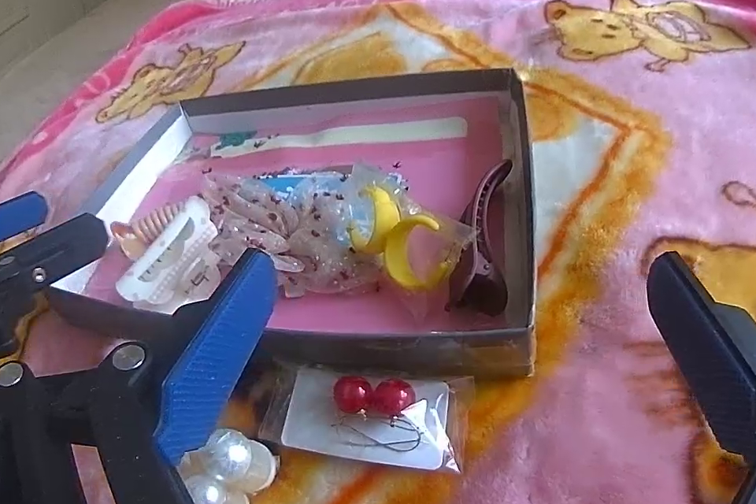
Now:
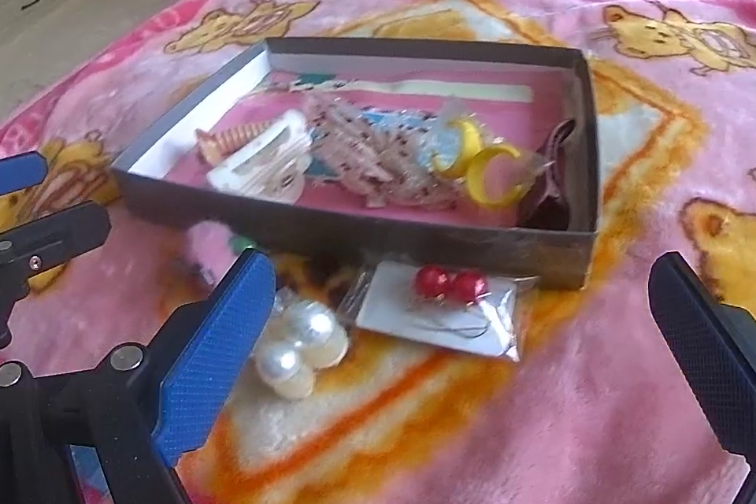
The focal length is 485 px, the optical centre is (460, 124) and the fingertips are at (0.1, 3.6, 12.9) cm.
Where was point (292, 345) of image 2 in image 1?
[213, 478]
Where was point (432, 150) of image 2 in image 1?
[348, 222]
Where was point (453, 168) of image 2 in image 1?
[371, 243]
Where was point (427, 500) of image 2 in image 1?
out of view
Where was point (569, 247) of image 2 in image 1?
[502, 345]
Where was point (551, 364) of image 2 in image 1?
[496, 474]
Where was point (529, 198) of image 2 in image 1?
[457, 276]
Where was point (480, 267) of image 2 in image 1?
[405, 371]
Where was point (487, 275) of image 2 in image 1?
[412, 382]
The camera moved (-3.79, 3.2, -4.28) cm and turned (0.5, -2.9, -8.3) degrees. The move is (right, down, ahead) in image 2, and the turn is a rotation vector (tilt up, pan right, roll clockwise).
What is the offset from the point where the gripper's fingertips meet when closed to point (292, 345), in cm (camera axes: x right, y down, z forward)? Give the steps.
Same point in image 1: (213, 478)
Lens distortion: too large to triangulate
Estimated depth ~ 17.8 cm
Right of the camera ~ -7.0 cm
Down from the camera ~ 9.2 cm
Offset = (right, down, depth) - fingertips = (-7.0, 9.2, 17.8) - (0.1, 3.6, 12.9) = (-7.1, 5.6, 4.9) cm
If I closed now, would that point be between the fingertips? no
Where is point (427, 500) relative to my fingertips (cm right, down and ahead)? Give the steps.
Same point in image 1: out of view, so can't triangulate
Estimated depth ~ 14.5 cm
Right of the camera ~ -1.3 cm
Down from the camera ~ 14.5 cm
Offset = (right, down, depth) - fingertips = (-1.3, 14.5, 14.5) - (0.1, 3.6, 12.9) = (-1.4, 10.9, 1.6) cm
If I closed now, would that point be between the fingertips? no
